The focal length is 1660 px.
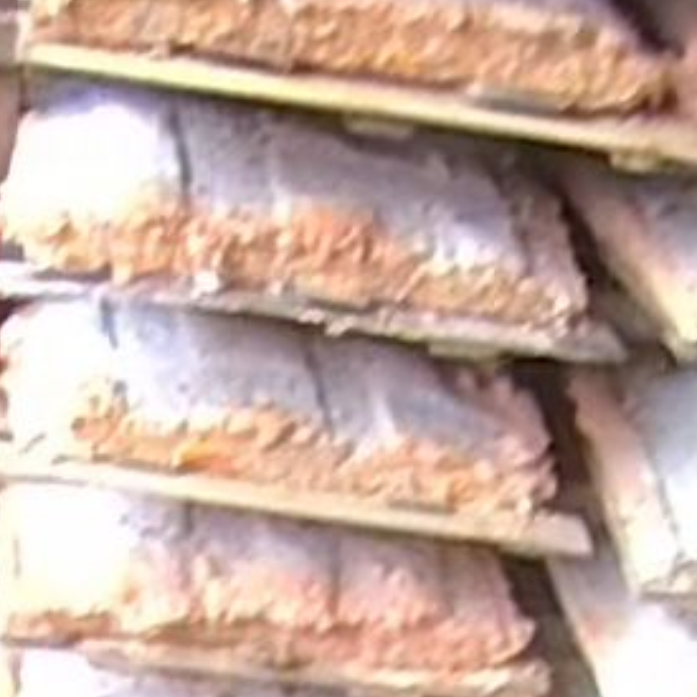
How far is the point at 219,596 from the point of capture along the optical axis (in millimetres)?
667

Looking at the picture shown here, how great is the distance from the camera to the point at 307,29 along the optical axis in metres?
0.555

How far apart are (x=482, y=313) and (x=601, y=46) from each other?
10.8cm

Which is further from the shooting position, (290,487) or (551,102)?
(290,487)

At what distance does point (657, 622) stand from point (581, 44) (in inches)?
10.22

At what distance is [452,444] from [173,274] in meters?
0.142

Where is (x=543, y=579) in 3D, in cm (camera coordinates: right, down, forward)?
(8.8, 10.4, 75.6)

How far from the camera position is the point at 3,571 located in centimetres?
67.5

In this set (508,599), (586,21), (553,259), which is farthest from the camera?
(508,599)

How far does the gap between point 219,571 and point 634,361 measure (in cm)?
20.4

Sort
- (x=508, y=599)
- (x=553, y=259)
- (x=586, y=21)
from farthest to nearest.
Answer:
1. (x=508, y=599)
2. (x=553, y=259)
3. (x=586, y=21)

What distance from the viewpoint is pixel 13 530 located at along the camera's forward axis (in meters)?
0.675

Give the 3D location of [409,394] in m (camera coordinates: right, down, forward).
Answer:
(0.024, 0.018, 0.672)

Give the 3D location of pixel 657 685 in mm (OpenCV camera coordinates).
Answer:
(127, 139, 691)

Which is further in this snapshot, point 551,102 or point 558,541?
point 558,541

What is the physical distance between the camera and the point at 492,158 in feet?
2.247

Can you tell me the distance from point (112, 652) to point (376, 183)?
0.716 ft

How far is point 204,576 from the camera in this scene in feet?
2.234

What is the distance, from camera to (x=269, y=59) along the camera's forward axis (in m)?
0.564

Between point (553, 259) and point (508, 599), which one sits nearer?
point (553, 259)

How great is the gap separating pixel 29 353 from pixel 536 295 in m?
0.203

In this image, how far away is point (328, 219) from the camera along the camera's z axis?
0.594 metres

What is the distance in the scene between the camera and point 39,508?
2.213 ft
